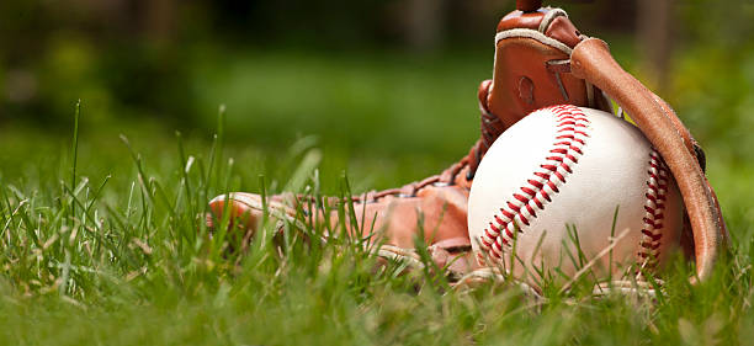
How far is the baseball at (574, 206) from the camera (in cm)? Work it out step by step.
Edge pixels: (467, 199), (682, 199)
Real size ≈ 6.7 cm
Size in pixels = 682 - 467 = 215 px
Focal length ≈ 5300 px
Distance from the camera = focal length × real size / size in pixels = 5300 × 6.7 / 215 = 165.2 cm
